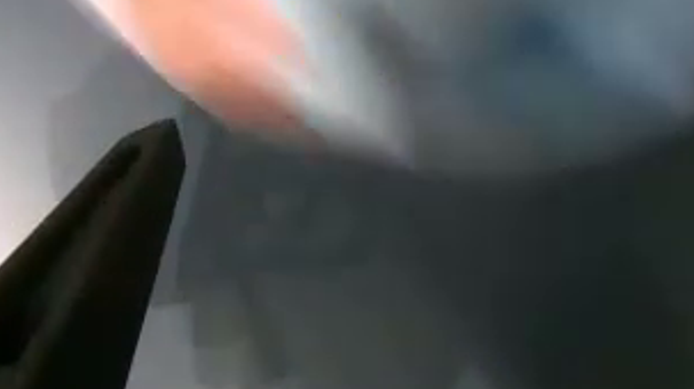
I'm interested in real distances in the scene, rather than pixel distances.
Point (262, 245) lies at a distance from point (617, 280) of about 97 mm.
Point (631, 339) sits 204 mm from the camera.
Measured from the camera, point (685, 241) is 205 mm away.
Seen from the camera, point (468, 355) lies at a depth of 188 mm.
The camera depth at point (262, 245) is 170 mm.
Point (383, 241) appears at a camera distance of 178 mm.
The estimated depth of point (491, 138) from the camera is 184 mm.
The range from the camera to point (617, 280) is 200 mm.
